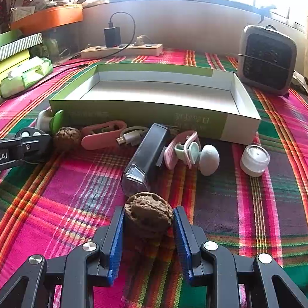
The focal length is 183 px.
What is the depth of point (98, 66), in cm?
28.4
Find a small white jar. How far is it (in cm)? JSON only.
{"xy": [255, 160], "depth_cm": 14.3}
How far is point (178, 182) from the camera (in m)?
0.149
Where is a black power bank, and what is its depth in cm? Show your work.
Pixel: (146, 157)
Edges: (132, 156), (159, 167)
Size in the image = sqrt((159 - 132)^2 + (167 - 156)^2) = 29 px
True size: about 2.2 cm
Depth = focal length * true size / size in the image = 183 * 2.2 / 29 = 13.9 cm
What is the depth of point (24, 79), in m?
0.308
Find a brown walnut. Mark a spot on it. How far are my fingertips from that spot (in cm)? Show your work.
Where the fingertips would meet: pixel (149, 215), depth: about 12.9 cm
Brown walnut: pixel (149, 213), depth: about 10.3 cm
Ahead = object depth - fingertip depth = 10.3 - 12.9 = -2.6 cm
Right of the fingertips: about 0.0 cm
Down from the fingertips: about -0.8 cm
Straight-line distance = sqrt(ahead^2 + right^2 + down^2) = sqrt((-2.6)^2 + 0.0^2 + (-0.8)^2) = 2.7 cm
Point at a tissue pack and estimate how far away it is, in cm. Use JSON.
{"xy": [28, 75], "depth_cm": 31.7}
